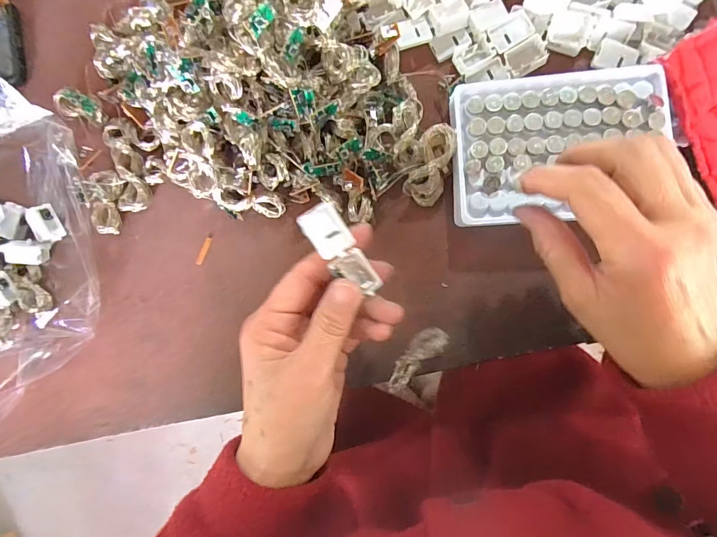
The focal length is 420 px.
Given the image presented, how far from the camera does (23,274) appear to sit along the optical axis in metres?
0.33

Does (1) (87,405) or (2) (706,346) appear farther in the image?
(1) (87,405)

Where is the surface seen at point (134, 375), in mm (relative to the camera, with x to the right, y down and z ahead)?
(-173, 83, 325)

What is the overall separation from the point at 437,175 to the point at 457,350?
0.12 m

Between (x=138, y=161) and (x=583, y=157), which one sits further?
(x=138, y=161)

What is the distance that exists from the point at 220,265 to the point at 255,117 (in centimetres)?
11.4

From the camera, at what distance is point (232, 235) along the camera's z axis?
32.2cm

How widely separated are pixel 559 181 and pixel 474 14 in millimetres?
172

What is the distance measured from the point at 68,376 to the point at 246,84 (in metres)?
0.26

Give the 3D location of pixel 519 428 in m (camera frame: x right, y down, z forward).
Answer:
(0.129, 0.128, 0.337)

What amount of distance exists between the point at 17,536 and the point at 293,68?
4.580ft

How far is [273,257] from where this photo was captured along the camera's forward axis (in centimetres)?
32.2

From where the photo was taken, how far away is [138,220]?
13.33 inches

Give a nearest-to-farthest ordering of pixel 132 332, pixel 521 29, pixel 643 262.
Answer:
pixel 643 262, pixel 521 29, pixel 132 332

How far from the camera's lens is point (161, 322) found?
32.9cm

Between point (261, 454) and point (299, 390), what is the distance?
39 millimetres

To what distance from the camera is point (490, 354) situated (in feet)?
0.96

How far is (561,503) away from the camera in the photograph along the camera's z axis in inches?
8.68

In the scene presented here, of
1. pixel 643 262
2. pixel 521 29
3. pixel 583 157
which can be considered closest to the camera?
pixel 643 262

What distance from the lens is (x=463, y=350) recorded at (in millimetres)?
295

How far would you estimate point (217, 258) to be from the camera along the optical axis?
32.4cm

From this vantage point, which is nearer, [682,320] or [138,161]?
[682,320]

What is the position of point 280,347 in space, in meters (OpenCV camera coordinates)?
(-0.043, 0.043, 0.230)
